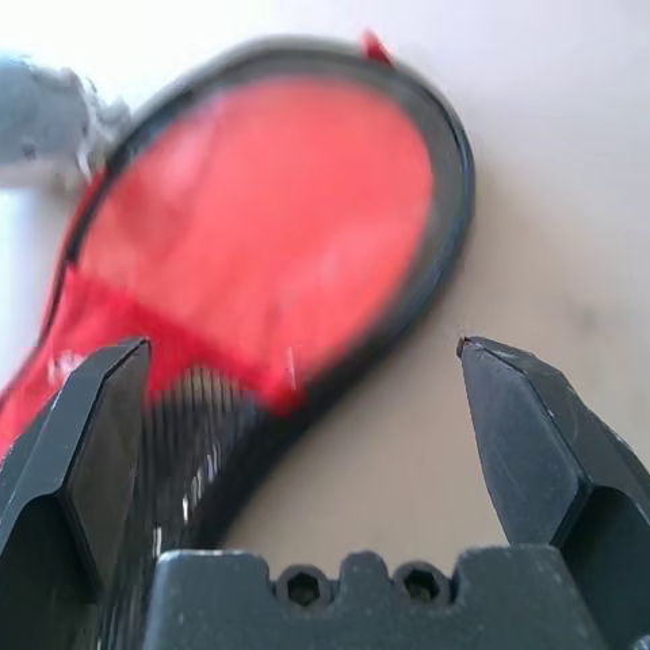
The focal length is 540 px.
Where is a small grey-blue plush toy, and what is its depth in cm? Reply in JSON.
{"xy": [20, 122], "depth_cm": 25.9}
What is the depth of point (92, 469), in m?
0.09
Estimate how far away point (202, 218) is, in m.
0.26
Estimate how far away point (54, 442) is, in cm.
8.4
